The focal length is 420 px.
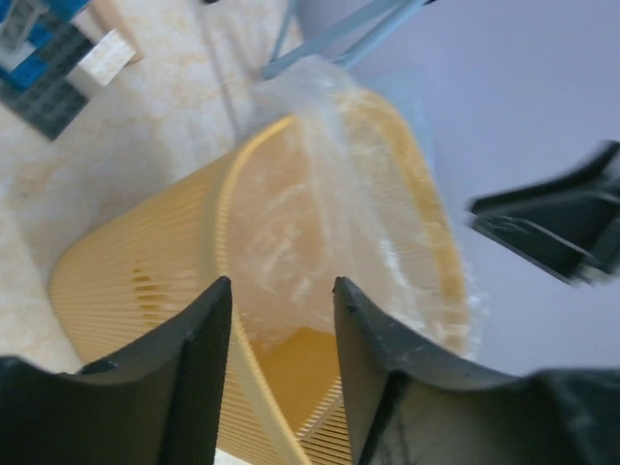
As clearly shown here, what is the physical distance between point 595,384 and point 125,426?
0.049m

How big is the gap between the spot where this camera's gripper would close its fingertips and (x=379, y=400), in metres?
0.076

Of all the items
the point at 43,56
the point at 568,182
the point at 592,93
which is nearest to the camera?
the point at 568,182

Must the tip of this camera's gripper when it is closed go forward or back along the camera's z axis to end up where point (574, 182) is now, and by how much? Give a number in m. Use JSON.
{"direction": "forward", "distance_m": 0.190}

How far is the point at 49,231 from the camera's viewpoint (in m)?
0.399

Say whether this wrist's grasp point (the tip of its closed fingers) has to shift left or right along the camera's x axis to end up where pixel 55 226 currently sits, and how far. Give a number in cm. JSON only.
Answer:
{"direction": "left", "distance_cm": 24.7}

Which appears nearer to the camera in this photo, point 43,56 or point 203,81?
point 43,56

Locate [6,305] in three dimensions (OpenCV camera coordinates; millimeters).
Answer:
(-277, 67, 361)

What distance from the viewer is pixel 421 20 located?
0.729 metres

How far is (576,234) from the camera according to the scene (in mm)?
299

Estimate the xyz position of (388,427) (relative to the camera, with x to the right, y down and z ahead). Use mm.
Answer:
(12, 31, 67)

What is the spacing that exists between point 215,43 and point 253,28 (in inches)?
4.03

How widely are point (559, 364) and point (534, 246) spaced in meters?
0.595

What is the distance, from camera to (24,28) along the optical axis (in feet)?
1.076

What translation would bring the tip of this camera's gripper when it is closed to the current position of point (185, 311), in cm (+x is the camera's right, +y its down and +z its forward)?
(-2.3, 0.1, -4.2)

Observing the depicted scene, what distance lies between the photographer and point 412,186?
374mm

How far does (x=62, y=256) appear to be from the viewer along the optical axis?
39.6 cm

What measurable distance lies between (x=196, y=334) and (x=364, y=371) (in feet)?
0.125

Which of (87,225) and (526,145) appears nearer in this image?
(87,225)

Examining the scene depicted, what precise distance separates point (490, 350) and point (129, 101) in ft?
2.569

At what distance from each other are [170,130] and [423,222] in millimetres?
339

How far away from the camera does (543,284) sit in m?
0.755

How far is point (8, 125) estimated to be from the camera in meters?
0.383

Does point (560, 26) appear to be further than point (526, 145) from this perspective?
No

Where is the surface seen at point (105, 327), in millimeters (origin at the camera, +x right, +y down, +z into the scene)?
(-163, 76, 321)

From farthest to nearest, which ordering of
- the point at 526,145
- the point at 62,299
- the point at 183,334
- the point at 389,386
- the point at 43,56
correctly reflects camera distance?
the point at 526,145 → the point at 43,56 → the point at 62,299 → the point at 183,334 → the point at 389,386

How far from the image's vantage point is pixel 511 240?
0.320 meters
